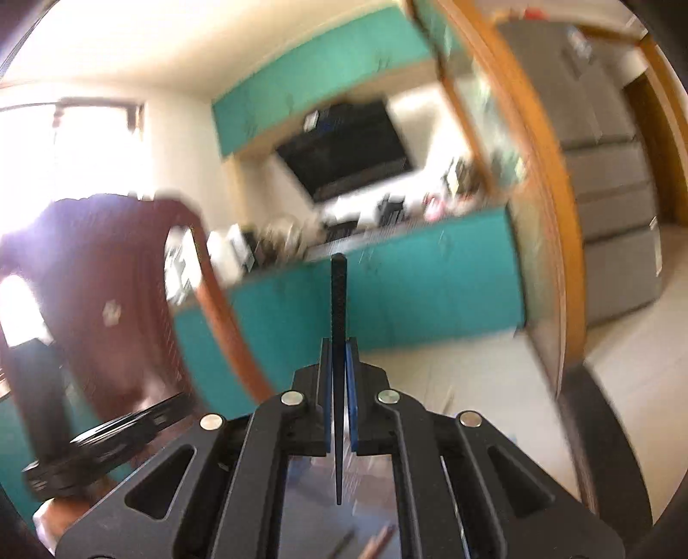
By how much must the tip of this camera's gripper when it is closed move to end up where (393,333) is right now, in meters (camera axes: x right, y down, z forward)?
(0.333, 0.307, 1.500)

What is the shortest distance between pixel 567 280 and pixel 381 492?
0.89 m

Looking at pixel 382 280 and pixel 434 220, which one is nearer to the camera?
pixel 434 220

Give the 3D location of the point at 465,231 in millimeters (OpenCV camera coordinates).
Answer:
(679, -259, 1316)

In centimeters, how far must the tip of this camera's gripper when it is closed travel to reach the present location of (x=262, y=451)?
7.6

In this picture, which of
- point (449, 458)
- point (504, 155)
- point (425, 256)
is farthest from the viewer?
point (425, 256)

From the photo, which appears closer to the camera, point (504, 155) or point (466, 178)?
point (504, 155)

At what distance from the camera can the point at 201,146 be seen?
1728 mm

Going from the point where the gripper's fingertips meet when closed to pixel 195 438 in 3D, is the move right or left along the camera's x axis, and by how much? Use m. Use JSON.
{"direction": "left", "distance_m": 0.044}

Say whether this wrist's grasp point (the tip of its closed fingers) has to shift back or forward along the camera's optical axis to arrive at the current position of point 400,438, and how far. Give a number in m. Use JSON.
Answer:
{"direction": "back", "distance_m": 0.067}

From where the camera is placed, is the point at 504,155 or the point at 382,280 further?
the point at 382,280

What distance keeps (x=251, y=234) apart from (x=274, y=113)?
0.95 metres

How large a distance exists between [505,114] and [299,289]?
4.700ft

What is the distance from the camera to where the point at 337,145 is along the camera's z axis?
1.70 metres

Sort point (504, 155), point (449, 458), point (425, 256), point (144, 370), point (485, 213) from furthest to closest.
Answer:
1. point (425, 256)
2. point (485, 213)
3. point (504, 155)
4. point (144, 370)
5. point (449, 458)

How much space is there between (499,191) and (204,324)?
5.587 feet

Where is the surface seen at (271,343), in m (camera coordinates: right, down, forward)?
(-0.350, 0.325, 1.293)

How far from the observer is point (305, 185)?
1.98 meters

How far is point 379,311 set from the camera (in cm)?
162.6

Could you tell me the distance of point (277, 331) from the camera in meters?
1.36

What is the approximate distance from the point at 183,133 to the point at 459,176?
2.06m

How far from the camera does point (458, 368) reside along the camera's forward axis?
128.0 centimetres

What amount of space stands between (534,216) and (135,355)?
1.23 m

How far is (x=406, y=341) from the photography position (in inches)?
63.32

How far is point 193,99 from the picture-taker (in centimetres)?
165.9

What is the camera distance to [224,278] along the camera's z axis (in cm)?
119.0

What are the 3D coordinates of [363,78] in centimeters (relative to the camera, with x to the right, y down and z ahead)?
(15.3, -130.2, 134.7)
